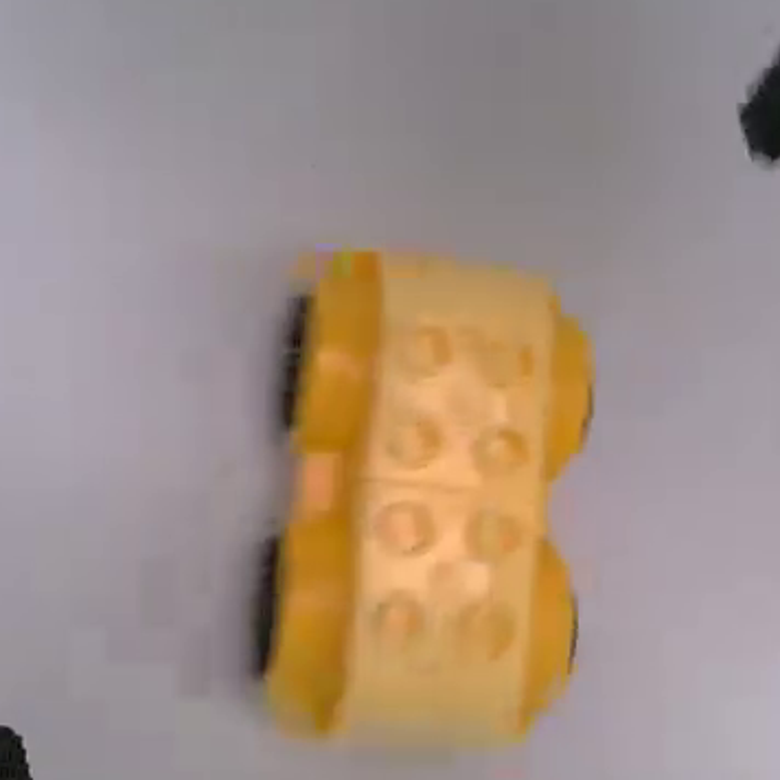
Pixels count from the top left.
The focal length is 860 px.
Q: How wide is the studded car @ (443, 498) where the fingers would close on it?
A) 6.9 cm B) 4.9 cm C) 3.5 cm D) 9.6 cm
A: B
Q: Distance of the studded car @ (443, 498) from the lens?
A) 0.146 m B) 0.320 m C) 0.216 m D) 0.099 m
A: A
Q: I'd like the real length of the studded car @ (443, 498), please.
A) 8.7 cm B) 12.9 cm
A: A
